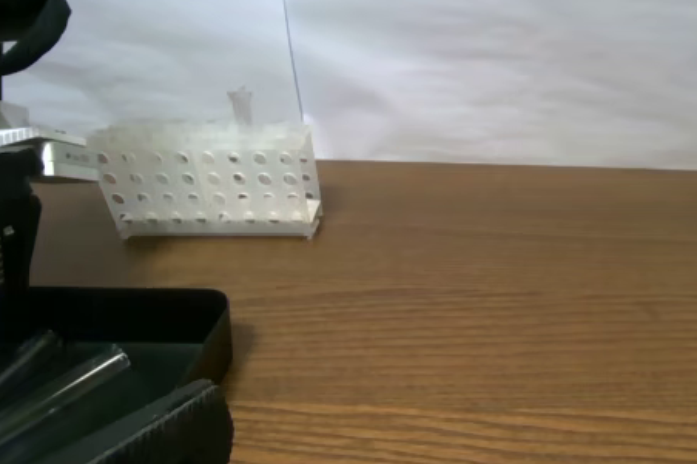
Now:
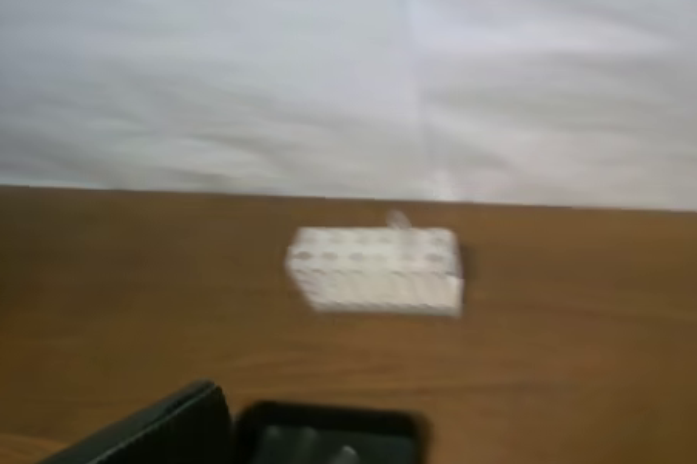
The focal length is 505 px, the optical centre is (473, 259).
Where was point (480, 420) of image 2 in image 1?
[327, 325]
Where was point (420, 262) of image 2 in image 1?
[264, 145]
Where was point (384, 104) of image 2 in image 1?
[245, 19]
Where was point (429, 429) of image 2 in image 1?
[253, 339]
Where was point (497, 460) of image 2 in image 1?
[346, 362]
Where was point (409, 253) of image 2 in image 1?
[251, 137]
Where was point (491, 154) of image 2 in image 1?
[366, 91]
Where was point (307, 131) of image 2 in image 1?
[150, 55]
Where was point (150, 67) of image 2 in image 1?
out of view
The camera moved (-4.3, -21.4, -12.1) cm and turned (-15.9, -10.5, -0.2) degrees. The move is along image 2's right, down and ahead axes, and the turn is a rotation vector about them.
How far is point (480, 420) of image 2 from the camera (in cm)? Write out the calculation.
In image 1: (327, 325)
Lens distortion: small
Without the rotation = (327, 325) rotated by (15.9, 10.5, 0.2) degrees = (424, 183)
Shift in y = 183 - 420 = -237 px
Pixels from centre = 183 - 259 = -76 px
Depth = (focal length * move down - pixels from centre * move ahead) / shift = (505 * (-21.4) - (-76) * (-12.1)) / (-237) = (-10807 - 919.6) / (-237) = -11726.6 / (-237) = 49.5 cm
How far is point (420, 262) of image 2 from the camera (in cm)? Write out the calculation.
In image 1: (264, 145)
Lens distortion: small
Without the rotation = (264, 145) rotated by (15.9, 10.5, 0.2) degrees = (351, -5)
Shift in y = -5 - 262 = -267 px
Pixels from centre = -5 - 259 = -264 px
Depth = (focal length * move down - pixels from centre * move ahead) / shift = (505 * (-21.4) - (-264) * (-12.1)) / (-267) = (-10807 - 3194.4) / (-267) = -14001.4 / (-267) = 52.4 cm
